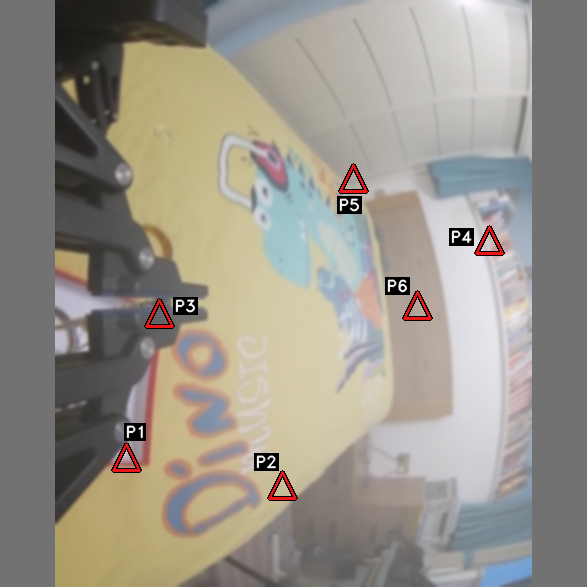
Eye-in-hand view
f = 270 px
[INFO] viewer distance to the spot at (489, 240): 1.5 metres
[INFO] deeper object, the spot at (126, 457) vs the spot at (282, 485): the spot at (282, 485)
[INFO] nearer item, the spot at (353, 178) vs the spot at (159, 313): the spot at (159, 313)
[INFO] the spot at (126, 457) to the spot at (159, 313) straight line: 0.3 metres
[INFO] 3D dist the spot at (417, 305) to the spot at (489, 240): 0.7 metres
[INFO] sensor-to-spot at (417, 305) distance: 1.6 metres
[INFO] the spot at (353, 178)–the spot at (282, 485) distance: 2.1 metres
